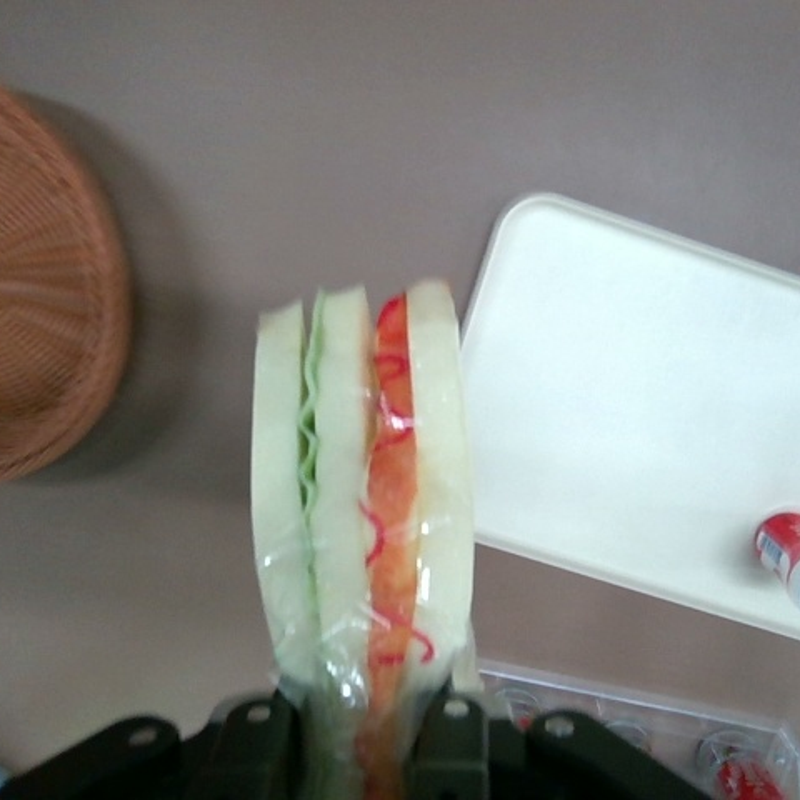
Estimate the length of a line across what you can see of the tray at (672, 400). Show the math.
True size ≈ 27.1 cm
Edge pixels: (644, 592), (753, 263)
Apparent size = √((753 - 644)² + (592 - 263)²) = 347 px
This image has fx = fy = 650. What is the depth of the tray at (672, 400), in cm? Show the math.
Distance from the camera = focal length · true size / apparent size = 650 · 27.1 / 347 = 50.8 cm
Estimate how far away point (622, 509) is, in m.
0.514
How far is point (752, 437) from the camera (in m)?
0.497
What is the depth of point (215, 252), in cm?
48.0
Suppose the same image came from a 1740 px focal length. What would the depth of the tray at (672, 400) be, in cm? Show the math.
Distance from the camera = focal length · true size / apparent size = 1740 · 27.1 / 347 = 135.9 cm
